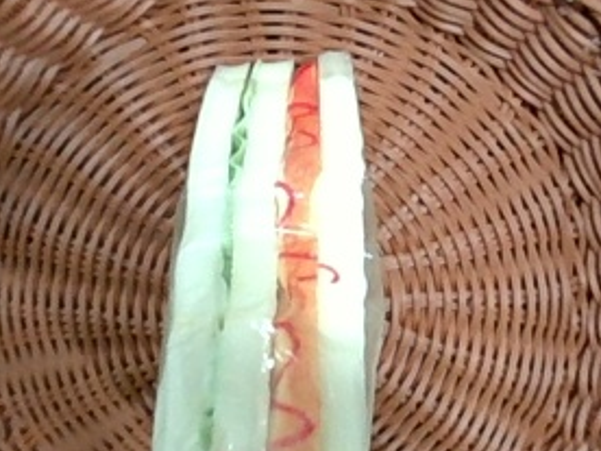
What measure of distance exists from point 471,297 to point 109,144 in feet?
0.449

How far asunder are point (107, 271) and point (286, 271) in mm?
104

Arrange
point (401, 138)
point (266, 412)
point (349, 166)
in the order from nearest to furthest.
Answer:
point (266, 412), point (349, 166), point (401, 138)

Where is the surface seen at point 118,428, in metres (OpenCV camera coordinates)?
(-0.064, 0.072, 0.300)

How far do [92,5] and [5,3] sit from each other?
1.15 inches

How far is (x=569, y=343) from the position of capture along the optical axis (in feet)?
0.990

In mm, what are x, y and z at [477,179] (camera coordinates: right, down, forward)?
(61, -16, 292)

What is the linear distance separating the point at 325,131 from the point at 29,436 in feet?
0.518

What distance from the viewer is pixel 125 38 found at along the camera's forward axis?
292mm

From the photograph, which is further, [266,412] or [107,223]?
[107,223]

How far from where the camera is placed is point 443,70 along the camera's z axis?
0.954 ft

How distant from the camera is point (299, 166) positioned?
0.236 metres

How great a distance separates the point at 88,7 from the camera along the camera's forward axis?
27.6cm

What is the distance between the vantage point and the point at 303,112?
0.813 ft

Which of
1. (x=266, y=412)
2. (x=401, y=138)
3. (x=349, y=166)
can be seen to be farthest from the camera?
(x=401, y=138)

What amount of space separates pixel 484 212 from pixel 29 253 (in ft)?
0.526

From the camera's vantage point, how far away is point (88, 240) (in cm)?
29.8

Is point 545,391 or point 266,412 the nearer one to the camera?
point 266,412

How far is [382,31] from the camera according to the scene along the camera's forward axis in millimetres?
291

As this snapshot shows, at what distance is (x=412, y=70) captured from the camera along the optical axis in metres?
0.292

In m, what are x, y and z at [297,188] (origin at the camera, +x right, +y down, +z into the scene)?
(-0.001, -0.010, 0.232)
